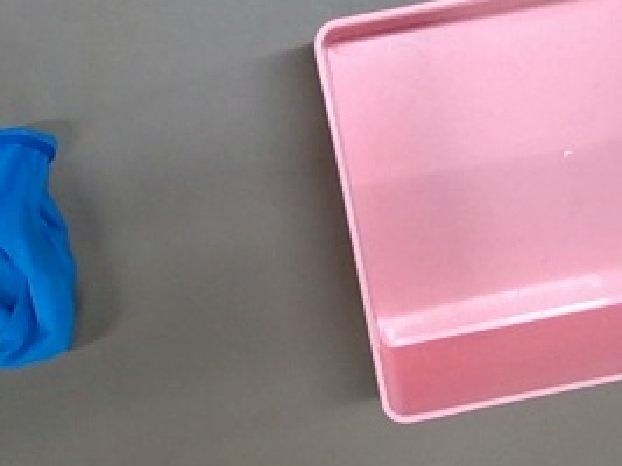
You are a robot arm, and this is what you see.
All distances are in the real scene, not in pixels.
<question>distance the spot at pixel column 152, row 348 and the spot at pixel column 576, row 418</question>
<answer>0.307 metres</answer>
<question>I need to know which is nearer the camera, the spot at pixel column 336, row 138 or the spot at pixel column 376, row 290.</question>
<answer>The spot at pixel column 336, row 138</answer>
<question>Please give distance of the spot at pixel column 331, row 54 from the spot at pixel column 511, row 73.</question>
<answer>0.121 metres</answer>
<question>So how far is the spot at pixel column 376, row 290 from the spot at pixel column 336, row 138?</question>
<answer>0.135 metres</answer>
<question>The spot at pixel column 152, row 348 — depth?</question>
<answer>0.640 metres</answer>
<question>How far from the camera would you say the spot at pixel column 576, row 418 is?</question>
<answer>0.657 metres</answer>
